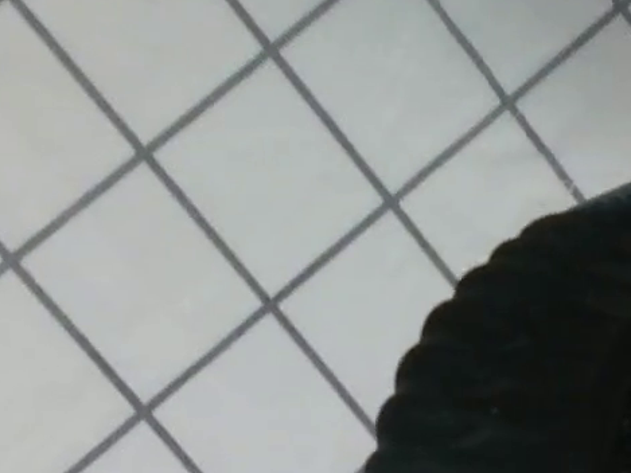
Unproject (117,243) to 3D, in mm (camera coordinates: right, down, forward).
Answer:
(-48, 2, 303)

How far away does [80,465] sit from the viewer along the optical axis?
12.16 inches

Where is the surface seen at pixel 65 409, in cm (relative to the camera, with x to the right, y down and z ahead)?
(-6.1, 4.2, 30.7)

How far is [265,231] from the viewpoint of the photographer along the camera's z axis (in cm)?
30.6

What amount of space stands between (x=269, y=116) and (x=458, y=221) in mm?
55

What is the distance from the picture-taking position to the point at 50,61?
298 millimetres

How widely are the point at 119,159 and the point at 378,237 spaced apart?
2.63 inches

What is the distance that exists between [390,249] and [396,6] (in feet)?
0.202

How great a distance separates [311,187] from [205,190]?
0.086ft

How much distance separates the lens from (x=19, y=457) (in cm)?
30.7

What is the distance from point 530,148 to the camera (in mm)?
313

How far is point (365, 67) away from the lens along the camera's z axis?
306mm

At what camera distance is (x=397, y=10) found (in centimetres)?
30.5

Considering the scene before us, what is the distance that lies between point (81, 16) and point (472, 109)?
99mm

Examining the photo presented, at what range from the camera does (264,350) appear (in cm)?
30.9

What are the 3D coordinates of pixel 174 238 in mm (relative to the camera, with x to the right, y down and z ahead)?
(-35, 0, 304)

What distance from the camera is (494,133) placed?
0.311 meters

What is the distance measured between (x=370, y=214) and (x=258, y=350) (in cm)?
4.4
